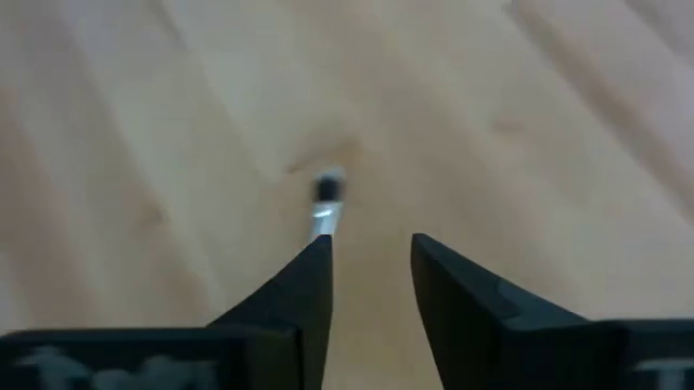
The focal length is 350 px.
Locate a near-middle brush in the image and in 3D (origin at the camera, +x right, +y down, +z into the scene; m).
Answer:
[325,203], at (-0.008, 0.005, 0.152)

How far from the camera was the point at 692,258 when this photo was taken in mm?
133

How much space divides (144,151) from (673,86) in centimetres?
23.4

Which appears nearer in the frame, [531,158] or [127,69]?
[531,158]

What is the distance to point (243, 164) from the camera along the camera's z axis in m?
0.159

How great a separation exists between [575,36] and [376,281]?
13.7cm

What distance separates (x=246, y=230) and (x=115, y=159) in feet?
0.246

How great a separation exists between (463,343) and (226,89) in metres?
0.148

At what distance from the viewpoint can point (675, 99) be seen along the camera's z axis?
144 millimetres

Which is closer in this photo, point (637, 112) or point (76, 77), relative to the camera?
point (637, 112)

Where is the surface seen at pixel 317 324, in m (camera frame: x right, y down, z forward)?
(-0.006, 0.028, 0.073)

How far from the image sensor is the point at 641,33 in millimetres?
151

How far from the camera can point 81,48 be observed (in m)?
0.181

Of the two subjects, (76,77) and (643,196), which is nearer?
(643,196)

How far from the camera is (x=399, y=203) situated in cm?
14.9

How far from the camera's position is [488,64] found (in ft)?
0.510

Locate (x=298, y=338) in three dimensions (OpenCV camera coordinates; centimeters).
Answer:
(-0.7, 2.4, 5.7)

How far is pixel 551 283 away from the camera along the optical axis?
0.137 meters
